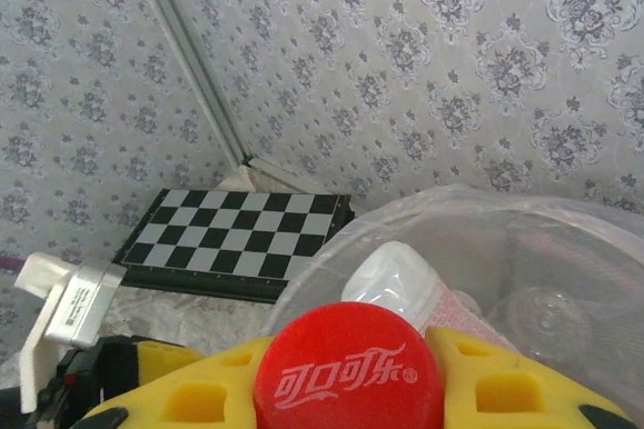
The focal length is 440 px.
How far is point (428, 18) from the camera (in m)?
0.41
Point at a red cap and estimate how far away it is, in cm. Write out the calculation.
Position in the image: (348, 388)
Edge pixels: (255, 381), (441, 381)
Span in pixels = 441 - 255 = 186 px
Real span ≈ 2.9 cm
Distance from the camera = focal length · real span / span in pixels = 440 · 2.9 / 186 = 6.9 cm
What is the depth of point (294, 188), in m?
0.80
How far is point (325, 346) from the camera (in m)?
0.07
